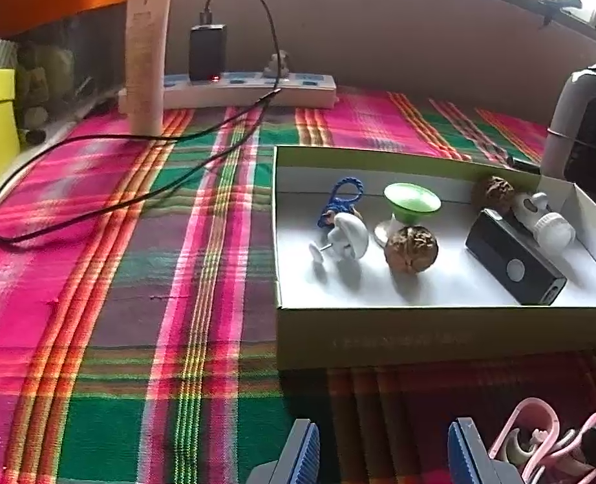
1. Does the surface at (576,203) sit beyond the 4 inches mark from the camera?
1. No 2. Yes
2.
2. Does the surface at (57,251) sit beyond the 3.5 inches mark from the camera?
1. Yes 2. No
1.
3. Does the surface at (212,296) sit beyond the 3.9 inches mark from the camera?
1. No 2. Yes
2.
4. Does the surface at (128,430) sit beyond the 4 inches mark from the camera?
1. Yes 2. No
1.
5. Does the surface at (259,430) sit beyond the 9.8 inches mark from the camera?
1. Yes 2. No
2.
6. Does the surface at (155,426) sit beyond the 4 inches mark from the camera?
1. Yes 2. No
1.
